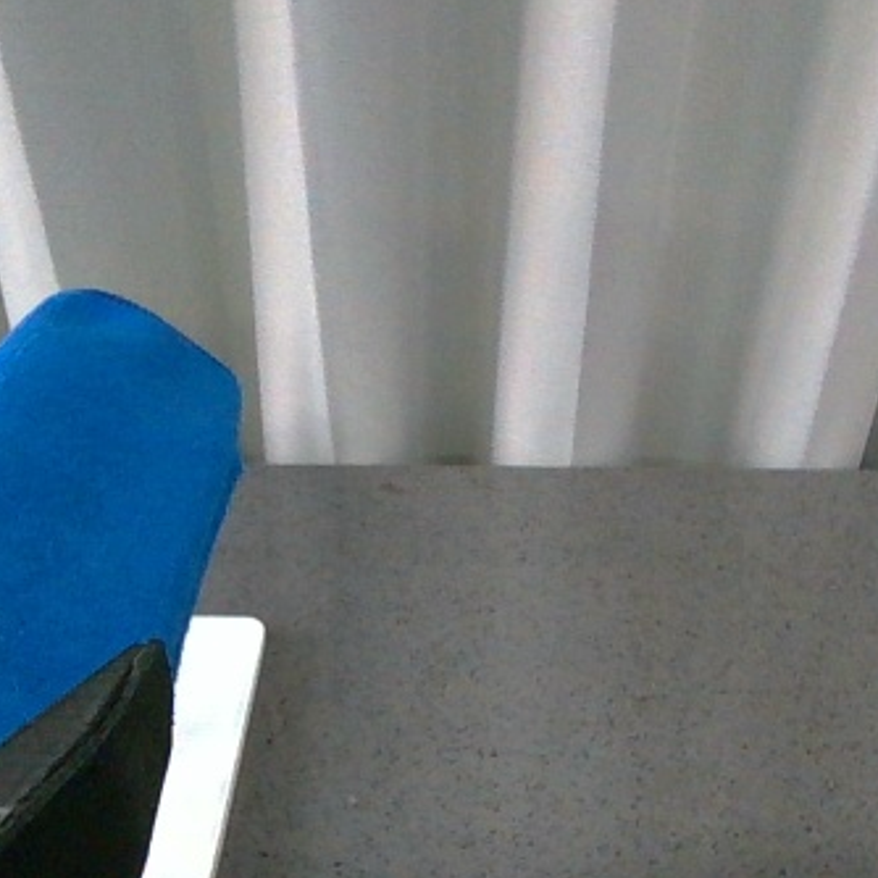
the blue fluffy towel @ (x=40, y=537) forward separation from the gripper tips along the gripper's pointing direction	193 millimeters
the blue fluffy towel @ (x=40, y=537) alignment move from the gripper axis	left: 147 millimeters and down: 111 millimeters
